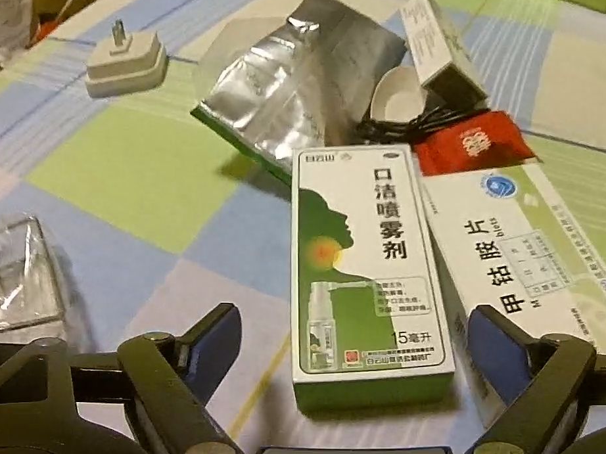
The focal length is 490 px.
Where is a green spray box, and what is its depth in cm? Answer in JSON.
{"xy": [371, 341], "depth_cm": 15.9}
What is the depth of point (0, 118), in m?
0.32
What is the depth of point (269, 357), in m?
0.19
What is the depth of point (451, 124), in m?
0.28
